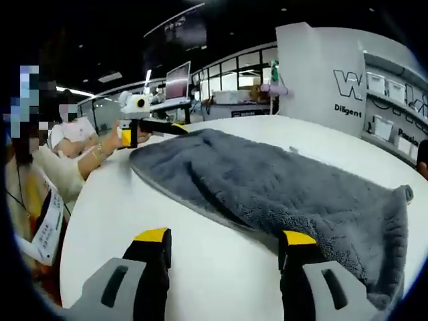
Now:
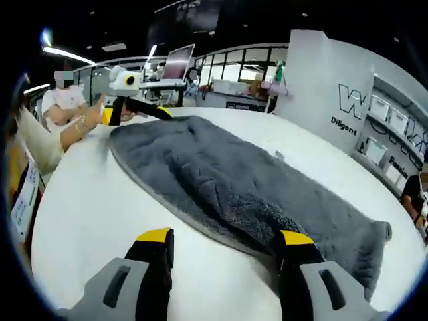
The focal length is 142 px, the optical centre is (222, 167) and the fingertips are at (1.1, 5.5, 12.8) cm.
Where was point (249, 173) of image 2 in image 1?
[269, 170]
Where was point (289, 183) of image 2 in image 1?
[307, 172]
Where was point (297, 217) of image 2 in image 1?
[318, 199]
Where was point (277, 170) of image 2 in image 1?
[293, 163]
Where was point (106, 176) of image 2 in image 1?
[132, 193]
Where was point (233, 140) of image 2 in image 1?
[248, 143]
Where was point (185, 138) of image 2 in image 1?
[202, 149]
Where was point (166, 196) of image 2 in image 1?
[193, 201]
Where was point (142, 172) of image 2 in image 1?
[168, 183]
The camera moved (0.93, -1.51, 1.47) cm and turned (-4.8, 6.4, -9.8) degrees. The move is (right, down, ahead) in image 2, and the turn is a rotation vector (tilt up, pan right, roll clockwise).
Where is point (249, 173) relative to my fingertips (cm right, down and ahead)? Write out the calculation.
In image 1: (269, 170)
Lens distortion: small
Corrected for the turn = (269, 170) rotated by (4.8, -6.4, 9.8) degrees = (252, 165)
Parallax in y = 165 - 173 = -8 px, too small to triangulate
Estimated depth: about 23.1 cm
Right of the camera = (x - centre x) * depth / focal length = (249 - 222) * 23.1 / 142 = 4.4 cm
Down from the camera = (y - centre y) * depth / focal length = (173 - 167) * 23.1 / 142 = 1.0 cm
From the fingertips = (right, down, depth) - fingertips = (4.4, 1.0, 23.1) - (1.1, 5.5, 12.8) = (3.3, -4.5, 10.3) cm
Between the fingers? no
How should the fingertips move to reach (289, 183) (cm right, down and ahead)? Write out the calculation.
In image 1: (307, 172)
Lens distortion: too large to triangulate
Estimated depth: about 23.0 cm
Right of the camera: about 12.0 cm
Down from the camera: about 2.9 cm
From the fingertips = (right, down, depth) - fingertips = (12.0, 2.9, 23.0) - (1.1, 5.5, 12.8) = (10.9, -2.6, 10.2) cm
Between the fingers? no
